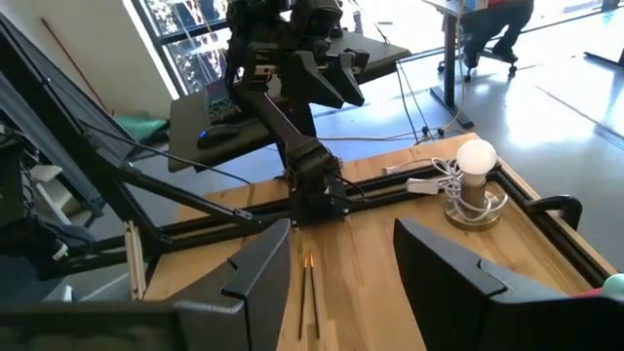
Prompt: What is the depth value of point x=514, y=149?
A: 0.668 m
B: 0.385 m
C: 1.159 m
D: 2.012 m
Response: D

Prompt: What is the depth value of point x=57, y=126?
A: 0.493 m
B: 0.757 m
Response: A

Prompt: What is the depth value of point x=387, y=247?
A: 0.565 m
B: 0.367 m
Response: A

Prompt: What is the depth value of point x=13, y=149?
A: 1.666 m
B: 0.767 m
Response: B

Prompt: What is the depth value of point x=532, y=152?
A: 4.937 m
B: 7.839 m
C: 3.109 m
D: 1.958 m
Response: D

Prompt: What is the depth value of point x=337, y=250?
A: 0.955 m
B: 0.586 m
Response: B

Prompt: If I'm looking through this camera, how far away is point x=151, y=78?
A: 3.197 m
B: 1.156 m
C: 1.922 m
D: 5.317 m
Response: A

